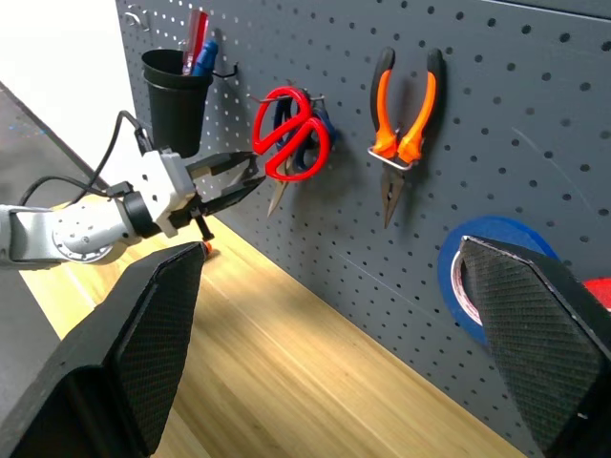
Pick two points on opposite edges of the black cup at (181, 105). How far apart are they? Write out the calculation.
Real span ≈ 13.0 cm
Endpoints: (175, 50), (187, 156)
Span in the image = √((187 - 175)² + (156 - 50)²) = 107 px
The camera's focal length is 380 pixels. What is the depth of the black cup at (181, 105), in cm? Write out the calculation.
Depth = focal length · real span / span in the image = 380 · 13.0 / 107 = 46.2 cm
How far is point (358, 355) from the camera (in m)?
0.479
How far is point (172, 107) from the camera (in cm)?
43.8
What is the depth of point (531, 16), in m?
0.247
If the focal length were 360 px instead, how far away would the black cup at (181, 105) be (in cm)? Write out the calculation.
Depth = focal length · real span / span in the image = 360 · 13.0 / 107 = 43.7 cm
